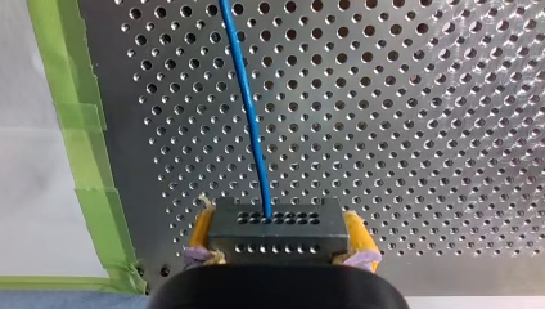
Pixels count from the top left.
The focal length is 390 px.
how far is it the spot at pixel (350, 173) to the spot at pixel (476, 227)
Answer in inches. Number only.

5.8

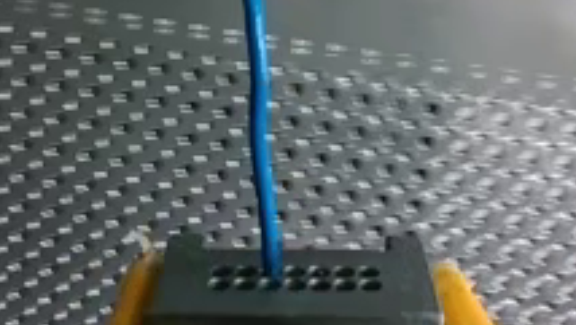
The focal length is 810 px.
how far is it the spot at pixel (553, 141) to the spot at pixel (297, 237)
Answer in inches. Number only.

6.3

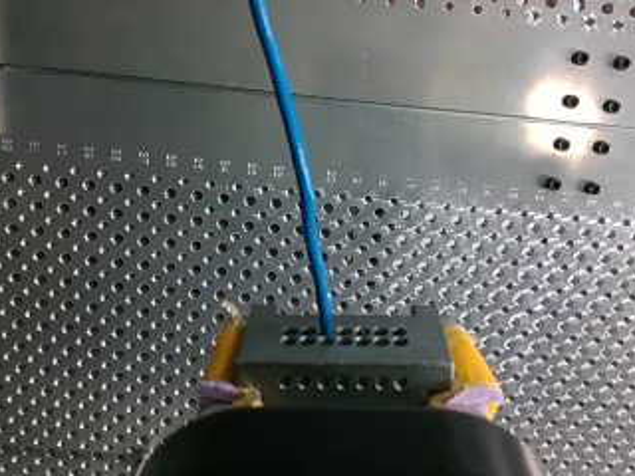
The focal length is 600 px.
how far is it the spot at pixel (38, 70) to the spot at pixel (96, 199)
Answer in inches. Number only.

3.8

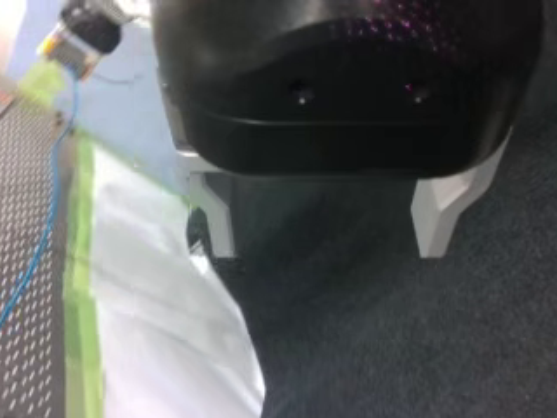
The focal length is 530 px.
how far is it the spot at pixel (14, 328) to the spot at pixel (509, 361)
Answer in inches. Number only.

22.9

